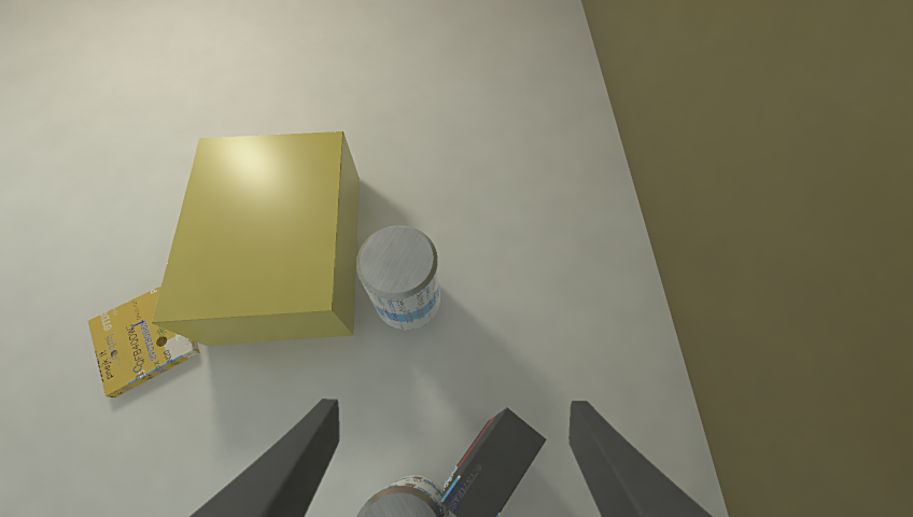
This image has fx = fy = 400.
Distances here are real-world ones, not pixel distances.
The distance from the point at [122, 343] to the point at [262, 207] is 21.0 centimeters.
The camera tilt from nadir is 25°.
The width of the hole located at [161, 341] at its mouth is 1.1 centimeters.
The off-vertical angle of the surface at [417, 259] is 90°.
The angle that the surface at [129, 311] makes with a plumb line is 90°.
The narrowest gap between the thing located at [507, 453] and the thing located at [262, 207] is 16.8 centimeters.
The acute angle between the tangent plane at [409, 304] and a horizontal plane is 90°.
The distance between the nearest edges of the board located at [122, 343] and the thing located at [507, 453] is 29.2 centimeters.
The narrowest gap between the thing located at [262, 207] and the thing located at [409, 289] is 2.4 centimeters.
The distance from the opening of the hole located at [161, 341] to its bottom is 0.7 centimeters.
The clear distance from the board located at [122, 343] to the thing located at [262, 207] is 0.8 centimeters.
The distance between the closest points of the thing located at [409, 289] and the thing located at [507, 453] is 11.9 centimeters.
